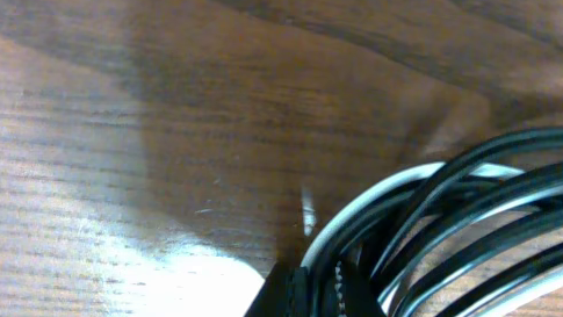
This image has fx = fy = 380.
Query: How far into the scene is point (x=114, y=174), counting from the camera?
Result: 3.4 inches
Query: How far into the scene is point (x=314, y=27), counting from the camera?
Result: 2.9 inches
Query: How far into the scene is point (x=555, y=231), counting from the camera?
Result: 3.5 inches
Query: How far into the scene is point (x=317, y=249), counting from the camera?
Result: 3.5 inches
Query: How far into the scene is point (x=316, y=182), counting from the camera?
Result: 3.4 inches
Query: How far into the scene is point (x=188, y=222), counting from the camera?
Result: 3.6 inches
